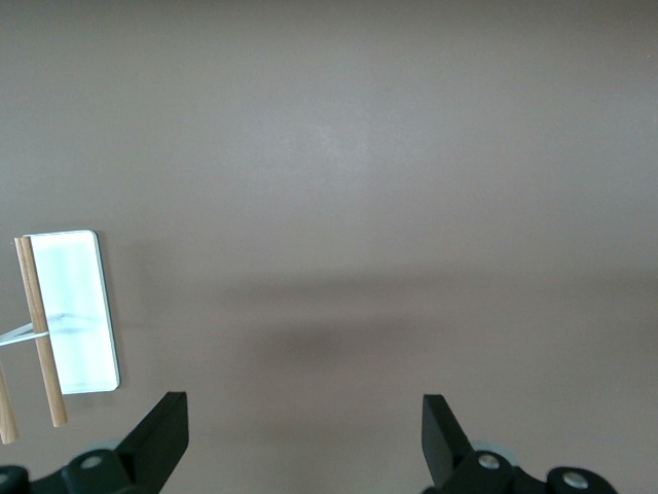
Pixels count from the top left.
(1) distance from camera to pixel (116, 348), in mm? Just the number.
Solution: 585
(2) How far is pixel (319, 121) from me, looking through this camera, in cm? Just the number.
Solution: 53.3
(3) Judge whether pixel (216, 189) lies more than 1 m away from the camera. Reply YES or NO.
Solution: NO
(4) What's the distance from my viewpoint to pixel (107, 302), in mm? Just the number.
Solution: 571
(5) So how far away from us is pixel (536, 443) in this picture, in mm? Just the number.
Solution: 603
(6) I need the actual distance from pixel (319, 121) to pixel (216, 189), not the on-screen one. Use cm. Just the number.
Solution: 16.8
